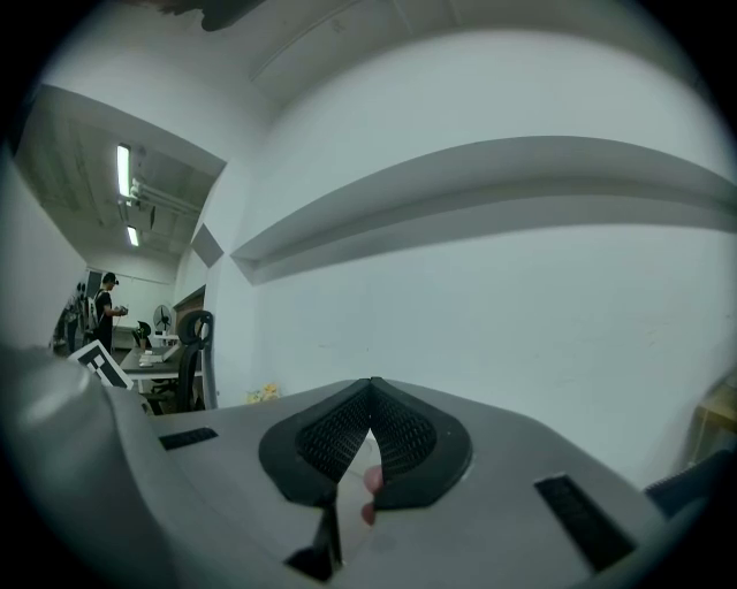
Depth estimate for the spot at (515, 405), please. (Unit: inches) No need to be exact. About 11 in.
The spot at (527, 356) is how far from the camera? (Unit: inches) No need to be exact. About 12 in.
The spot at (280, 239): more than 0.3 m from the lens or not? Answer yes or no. Yes.
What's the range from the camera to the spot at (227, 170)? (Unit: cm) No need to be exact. About 73 cm.
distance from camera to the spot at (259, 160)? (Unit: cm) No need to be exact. About 85 cm.
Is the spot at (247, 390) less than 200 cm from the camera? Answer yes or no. Yes.
